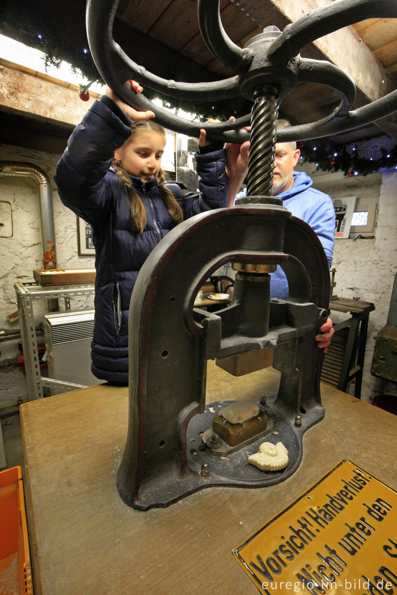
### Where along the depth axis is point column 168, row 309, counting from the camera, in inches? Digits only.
25.1

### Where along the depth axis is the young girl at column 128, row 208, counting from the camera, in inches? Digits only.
40.8

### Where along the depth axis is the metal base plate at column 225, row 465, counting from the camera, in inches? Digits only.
28.6

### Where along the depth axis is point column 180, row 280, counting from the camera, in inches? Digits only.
25.3

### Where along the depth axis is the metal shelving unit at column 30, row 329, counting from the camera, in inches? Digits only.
64.2

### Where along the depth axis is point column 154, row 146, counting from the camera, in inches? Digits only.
41.8

